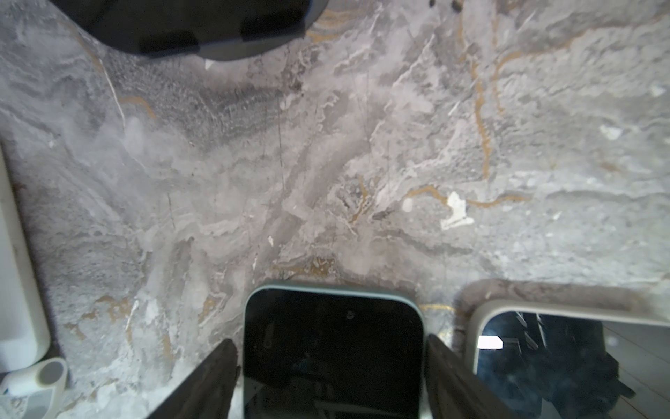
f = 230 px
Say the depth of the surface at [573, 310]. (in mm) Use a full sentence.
Measured from the camera, the surface at [573, 310] is 83 mm away.
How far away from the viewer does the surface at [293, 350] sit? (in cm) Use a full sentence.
The camera is separated from the surface at [293, 350] by 9.3 cm.
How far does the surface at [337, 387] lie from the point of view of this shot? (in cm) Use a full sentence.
The surface at [337, 387] is at a depth of 9.2 cm.
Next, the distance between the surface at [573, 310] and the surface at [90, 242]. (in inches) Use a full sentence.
The straight-line distance between the surface at [573, 310] and the surface at [90, 242] is 7.9 in.
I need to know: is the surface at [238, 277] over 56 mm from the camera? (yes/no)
yes
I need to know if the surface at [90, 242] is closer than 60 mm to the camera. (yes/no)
no
